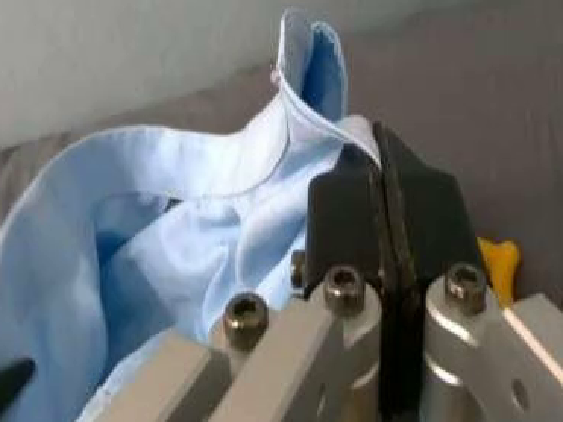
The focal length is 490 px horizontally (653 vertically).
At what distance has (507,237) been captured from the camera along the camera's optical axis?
0.257 m

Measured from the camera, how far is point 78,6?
52.6 centimetres

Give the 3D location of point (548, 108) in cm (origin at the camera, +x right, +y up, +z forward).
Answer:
(16.6, 4.8, 29.0)

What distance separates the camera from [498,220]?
0.870 feet

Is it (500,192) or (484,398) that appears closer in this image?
(484,398)

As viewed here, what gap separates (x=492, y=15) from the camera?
368 mm

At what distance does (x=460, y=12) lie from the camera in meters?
0.392

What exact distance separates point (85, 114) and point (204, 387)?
0.613 metres

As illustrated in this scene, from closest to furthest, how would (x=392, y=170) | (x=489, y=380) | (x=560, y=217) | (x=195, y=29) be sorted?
(x=489, y=380) < (x=392, y=170) < (x=560, y=217) < (x=195, y=29)

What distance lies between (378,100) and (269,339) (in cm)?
31.4

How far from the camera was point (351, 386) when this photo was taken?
3.49 inches

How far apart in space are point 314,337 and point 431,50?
341mm

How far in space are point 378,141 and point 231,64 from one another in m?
0.403

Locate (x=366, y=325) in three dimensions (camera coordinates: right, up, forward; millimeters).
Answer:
(15, -15, 88)

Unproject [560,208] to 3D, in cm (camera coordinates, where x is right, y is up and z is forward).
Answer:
(15.0, 0.1, 25.2)

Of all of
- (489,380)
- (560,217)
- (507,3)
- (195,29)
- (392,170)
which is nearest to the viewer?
(489,380)

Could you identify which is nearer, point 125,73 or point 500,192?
point 500,192

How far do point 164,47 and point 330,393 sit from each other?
1.616ft

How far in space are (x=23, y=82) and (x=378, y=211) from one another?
0.630m

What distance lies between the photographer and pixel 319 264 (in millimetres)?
99

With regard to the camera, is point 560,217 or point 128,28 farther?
point 128,28

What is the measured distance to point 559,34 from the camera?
321mm

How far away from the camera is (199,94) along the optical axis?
528 mm
